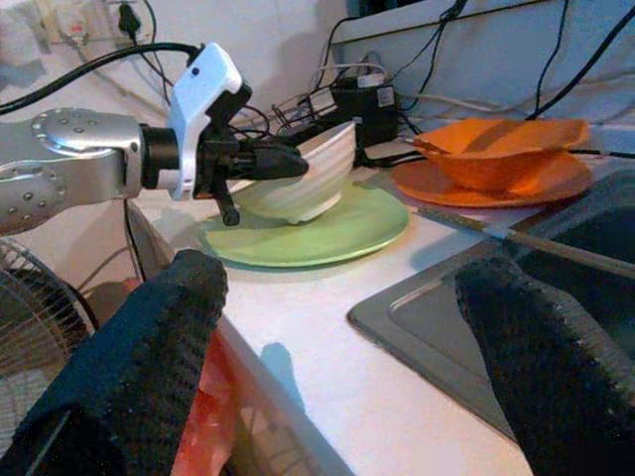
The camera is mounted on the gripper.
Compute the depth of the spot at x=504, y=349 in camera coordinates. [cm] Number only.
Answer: 8.2
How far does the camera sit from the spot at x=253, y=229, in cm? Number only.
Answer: 45.5
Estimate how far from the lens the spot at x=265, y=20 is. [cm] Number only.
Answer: 83.7
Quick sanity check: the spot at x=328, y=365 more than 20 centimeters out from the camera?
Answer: Yes.
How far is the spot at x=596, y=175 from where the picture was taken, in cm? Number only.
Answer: 45.9
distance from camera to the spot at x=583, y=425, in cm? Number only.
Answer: 6.1
